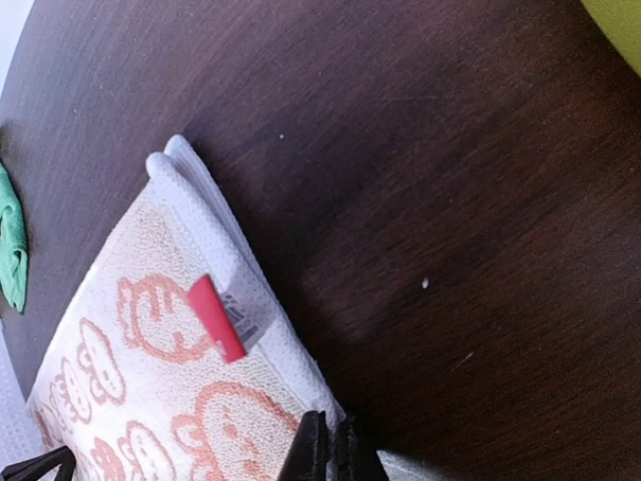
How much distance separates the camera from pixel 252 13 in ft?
0.326

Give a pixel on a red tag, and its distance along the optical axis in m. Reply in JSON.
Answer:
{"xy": [216, 318], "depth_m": 0.107}

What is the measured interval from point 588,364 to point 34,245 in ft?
1.135

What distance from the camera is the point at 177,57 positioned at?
0.119m

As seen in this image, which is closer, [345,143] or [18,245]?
[345,143]

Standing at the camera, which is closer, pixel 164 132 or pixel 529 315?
pixel 529 315

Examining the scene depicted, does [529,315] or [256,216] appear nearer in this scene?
[529,315]

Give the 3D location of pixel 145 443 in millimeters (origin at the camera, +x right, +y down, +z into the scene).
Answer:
(-90, 105, 150)

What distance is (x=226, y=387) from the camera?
0.368 feet

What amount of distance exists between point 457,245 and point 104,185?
159 mm

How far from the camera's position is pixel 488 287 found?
0.072 meters

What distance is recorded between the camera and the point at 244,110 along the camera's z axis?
10.3 centimetres

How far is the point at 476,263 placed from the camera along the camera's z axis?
74 mm

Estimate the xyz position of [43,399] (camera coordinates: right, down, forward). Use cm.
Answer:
(-26.9, 15.6, 25.4)

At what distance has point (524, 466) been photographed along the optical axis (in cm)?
6.9

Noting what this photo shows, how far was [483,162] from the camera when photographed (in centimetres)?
7.1

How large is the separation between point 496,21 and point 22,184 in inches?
14.44

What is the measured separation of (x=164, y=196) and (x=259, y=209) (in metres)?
0.040
